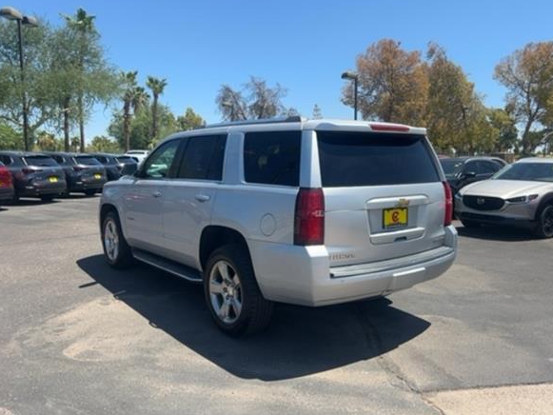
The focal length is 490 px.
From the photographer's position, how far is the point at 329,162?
402cm

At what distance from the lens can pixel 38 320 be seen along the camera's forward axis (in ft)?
16.5

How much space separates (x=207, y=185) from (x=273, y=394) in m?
2.17

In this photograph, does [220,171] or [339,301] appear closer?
[339,301]

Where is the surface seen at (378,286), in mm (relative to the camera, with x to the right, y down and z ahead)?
(845, 659, 4083)

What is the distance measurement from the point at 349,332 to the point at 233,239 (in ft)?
4.65

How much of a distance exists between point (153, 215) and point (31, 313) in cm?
162

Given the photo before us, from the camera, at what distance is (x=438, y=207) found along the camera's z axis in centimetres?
472

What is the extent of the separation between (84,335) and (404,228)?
3.10 meters

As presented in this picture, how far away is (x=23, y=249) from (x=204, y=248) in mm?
4946

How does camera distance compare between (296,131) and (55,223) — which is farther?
(55,223)

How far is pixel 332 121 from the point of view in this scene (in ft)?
13.6

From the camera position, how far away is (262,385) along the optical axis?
12.0 ft

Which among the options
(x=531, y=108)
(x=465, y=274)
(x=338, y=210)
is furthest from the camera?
(x=531, y=108)

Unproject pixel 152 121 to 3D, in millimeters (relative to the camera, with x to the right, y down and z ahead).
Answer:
(-15425, -10751, 61872)

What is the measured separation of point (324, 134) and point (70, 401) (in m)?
2.73

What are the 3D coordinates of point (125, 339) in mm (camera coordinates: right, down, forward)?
(-1379, 1202, 4542)

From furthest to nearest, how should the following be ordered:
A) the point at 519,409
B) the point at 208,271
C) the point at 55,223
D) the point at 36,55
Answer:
the point at 36,55 > the point at 55,223 > the point at 208,271 > the point at 519,409

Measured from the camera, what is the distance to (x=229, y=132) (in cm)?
492

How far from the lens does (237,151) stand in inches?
186

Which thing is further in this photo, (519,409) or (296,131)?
(296,131)

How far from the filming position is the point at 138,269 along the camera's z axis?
23.0 ft

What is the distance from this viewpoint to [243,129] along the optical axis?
15.6 feet
